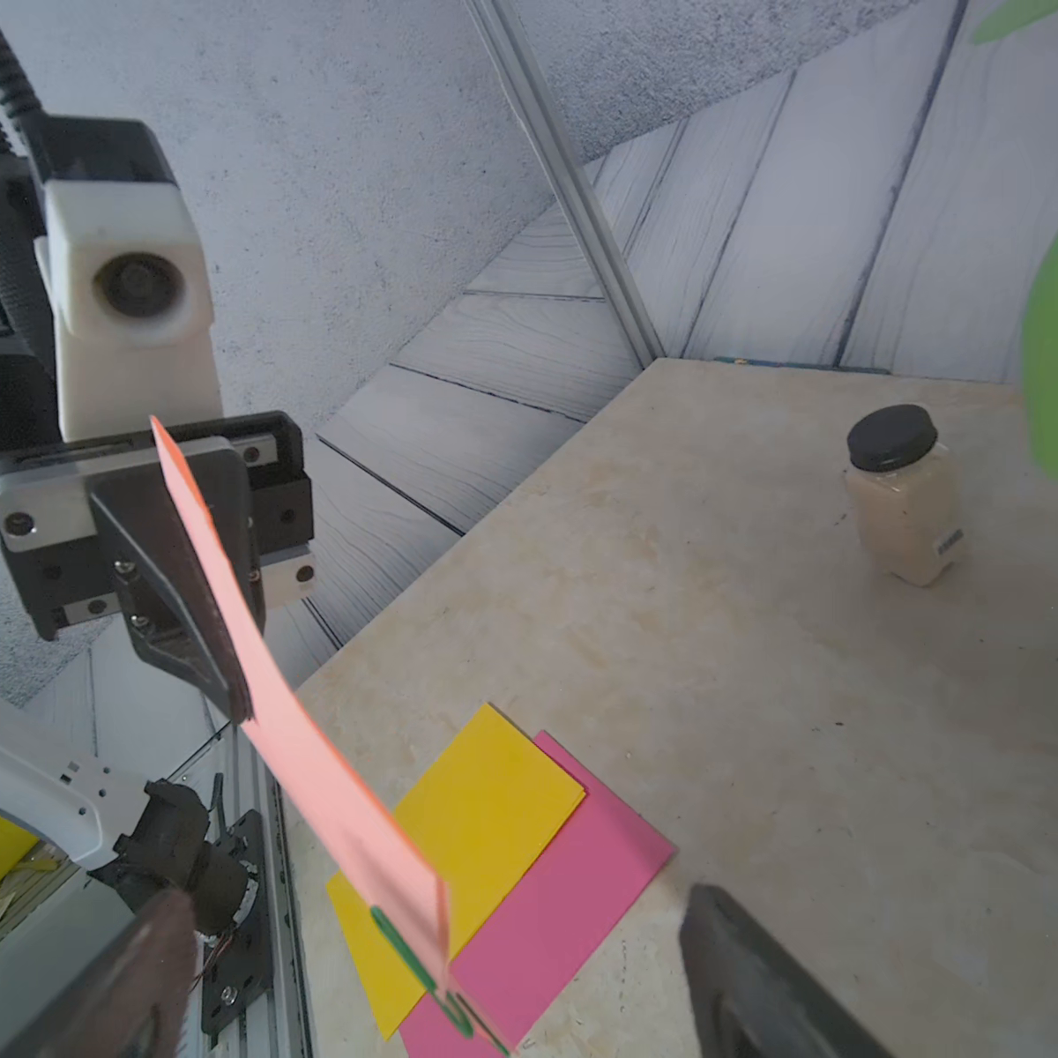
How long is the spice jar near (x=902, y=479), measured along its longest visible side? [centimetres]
10.9 cm.

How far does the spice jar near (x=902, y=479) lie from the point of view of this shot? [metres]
0.345 m.

